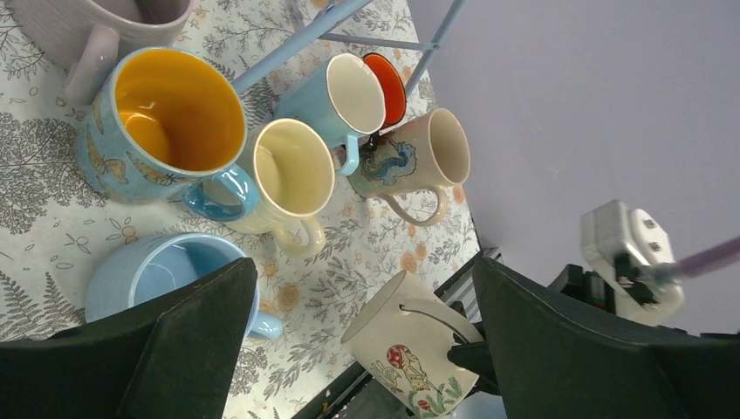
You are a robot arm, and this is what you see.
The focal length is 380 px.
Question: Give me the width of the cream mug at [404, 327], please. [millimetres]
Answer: 119 mm

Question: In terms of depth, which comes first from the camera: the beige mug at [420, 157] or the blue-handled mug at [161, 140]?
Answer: The blue-handled mug

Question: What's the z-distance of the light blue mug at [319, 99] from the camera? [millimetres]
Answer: 352 mm

